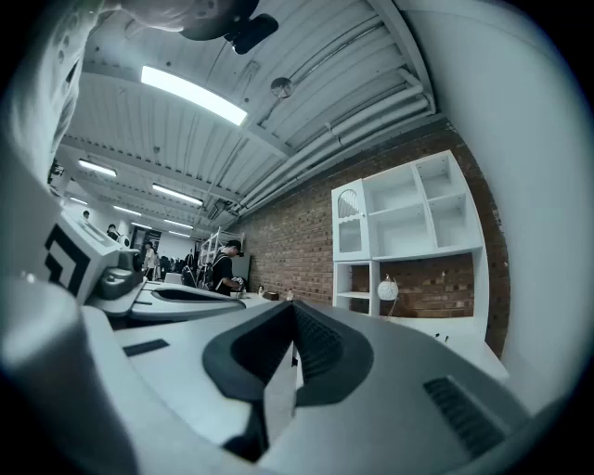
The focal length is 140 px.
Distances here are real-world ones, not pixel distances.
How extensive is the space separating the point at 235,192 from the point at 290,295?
2753 mm

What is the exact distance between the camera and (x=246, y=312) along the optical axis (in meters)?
0.08

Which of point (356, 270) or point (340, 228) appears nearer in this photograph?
point (340, 228)

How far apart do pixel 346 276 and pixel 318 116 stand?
1.81 metres

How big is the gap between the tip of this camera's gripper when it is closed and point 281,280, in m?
1.97

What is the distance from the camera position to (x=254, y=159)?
7.054ft

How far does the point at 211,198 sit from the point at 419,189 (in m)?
4.12

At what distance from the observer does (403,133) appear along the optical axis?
1.09 meters

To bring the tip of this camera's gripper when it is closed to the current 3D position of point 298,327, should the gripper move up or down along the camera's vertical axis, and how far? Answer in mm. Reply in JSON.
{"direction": "down", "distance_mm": 18}

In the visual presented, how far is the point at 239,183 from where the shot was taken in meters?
2.83

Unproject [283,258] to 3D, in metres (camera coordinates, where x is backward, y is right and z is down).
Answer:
(-2.039, -0.178, 0.384)

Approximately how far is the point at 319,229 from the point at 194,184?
2818 millimetres

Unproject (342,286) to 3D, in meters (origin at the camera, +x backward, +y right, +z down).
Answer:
(-1.067, 0.386, 0.439)

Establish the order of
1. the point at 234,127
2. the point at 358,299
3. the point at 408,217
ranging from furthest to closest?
the point at 234,127 > the point at 358,299 > the point at 408,217

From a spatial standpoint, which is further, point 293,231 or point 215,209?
point 215,209

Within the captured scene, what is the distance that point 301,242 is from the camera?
6.065ft

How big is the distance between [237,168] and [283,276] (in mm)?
2092

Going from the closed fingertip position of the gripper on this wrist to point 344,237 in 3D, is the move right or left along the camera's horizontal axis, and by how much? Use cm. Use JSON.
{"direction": "right", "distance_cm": 39.0}

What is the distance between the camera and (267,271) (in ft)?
7.42

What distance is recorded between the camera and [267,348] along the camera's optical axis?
0.07 meters

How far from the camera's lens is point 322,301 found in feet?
4.56

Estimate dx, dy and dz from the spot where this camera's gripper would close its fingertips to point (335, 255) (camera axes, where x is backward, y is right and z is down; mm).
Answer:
(-959, 320, 129)

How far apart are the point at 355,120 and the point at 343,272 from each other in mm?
1405

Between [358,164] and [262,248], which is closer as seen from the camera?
[358,164]

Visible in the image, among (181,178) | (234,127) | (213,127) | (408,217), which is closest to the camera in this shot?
(408,217)

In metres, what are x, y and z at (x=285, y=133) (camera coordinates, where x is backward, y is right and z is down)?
(-1.663, -0.137, -1.348)

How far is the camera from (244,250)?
123.56 inches
